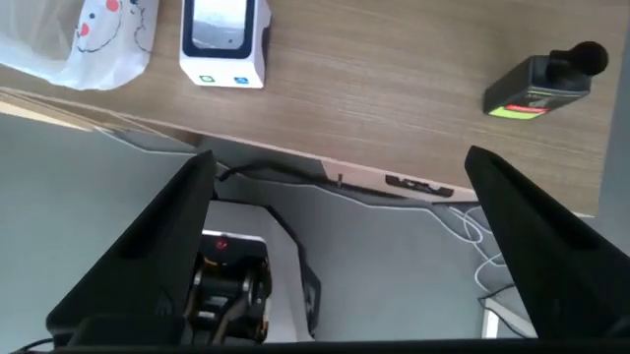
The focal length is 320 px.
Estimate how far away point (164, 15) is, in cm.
45.8
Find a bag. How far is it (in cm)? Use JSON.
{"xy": [77, 42], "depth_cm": 35.4}
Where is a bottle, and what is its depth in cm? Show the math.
Position in the image: (545, 84)
Edge pixels: (482, 108), (607, 56)
Size in pixels = √((607 − 482)² + (108 − 56)²) = 135 px
Physical size ≈ 14.2 cm
Depth = focal length × physical size ÷ size in pixels = 320 × 14.2 ÷ 135 = 33.7 cm
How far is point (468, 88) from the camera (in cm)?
42.6
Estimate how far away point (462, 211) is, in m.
1.152
